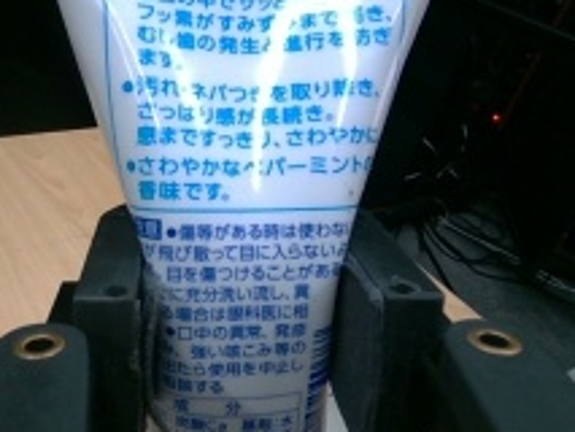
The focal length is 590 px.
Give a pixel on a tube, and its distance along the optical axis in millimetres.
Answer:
(249, 112), 74 mm
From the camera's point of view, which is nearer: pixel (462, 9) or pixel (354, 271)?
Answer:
pixel (354, 271)
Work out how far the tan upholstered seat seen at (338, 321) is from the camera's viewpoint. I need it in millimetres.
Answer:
This photo doesn't show any tan upholstered seat.
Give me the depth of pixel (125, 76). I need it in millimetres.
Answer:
70 mm
